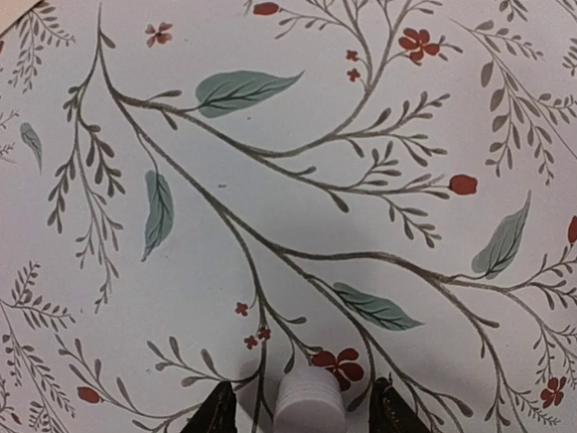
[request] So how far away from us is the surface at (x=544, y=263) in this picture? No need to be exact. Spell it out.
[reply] Nine centimetres
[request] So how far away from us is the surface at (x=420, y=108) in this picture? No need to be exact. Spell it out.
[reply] Nine centimetres
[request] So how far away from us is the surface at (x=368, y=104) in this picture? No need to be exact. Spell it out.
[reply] Ten centimetres
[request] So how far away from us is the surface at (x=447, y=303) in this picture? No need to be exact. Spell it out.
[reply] Nine centimetres
